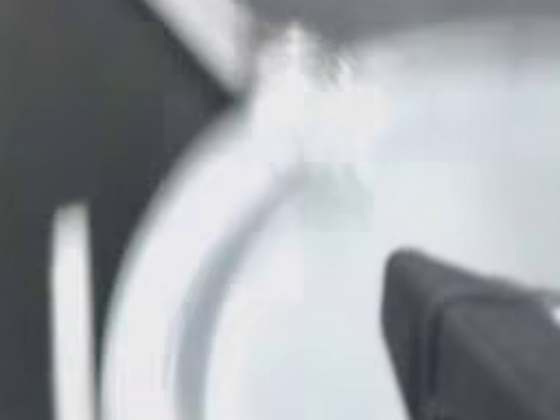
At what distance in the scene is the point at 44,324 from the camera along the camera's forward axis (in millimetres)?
391

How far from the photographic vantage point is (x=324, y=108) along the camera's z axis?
0.439m

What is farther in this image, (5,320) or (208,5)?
(208,5)

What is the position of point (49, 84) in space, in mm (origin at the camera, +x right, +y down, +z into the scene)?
(-74, -41, 448)

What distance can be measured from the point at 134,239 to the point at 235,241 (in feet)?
0.099

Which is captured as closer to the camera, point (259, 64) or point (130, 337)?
point (130, 337)

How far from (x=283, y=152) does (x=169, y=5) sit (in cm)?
7.9

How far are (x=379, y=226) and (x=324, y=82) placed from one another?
0.058m

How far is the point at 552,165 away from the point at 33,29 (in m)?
0.173

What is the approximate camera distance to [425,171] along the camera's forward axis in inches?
16.94

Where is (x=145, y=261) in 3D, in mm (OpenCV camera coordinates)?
(-38, 15, 396)

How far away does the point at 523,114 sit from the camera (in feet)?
1.465

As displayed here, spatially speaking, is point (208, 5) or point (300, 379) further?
point (208, 5)

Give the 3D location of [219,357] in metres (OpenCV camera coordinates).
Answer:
(-0.017, 0.041, 0.384)

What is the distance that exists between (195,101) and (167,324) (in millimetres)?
91

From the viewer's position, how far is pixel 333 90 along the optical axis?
0.445 meters

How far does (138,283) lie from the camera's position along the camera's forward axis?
1.283 feet

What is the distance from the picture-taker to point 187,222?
0.406 m

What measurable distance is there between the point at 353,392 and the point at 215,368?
0.038 m

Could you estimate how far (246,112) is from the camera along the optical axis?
1.446 ft

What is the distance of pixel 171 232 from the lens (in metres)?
0.404
